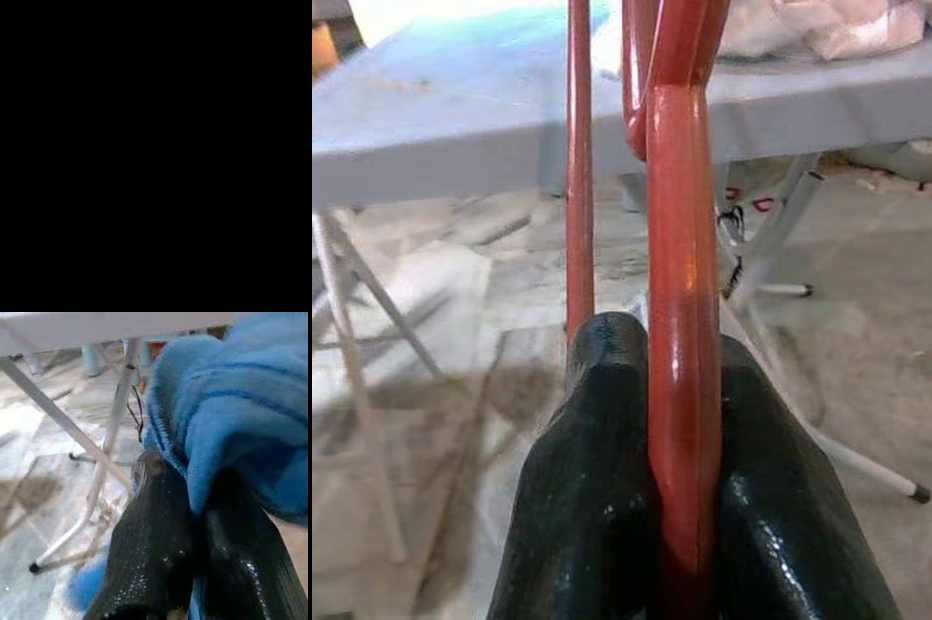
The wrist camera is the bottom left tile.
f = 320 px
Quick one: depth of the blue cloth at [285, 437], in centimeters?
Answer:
Approximately 6.3 centimeters
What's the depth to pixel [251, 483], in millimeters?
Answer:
Approximately 70 millimeters
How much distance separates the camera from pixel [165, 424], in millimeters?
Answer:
Approximately 70 millimeters
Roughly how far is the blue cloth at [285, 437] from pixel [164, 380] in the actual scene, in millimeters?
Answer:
Approximately 29 millimeters
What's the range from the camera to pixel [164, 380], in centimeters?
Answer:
Approximately 7.3 centimeters
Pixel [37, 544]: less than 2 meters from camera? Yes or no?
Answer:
Yes
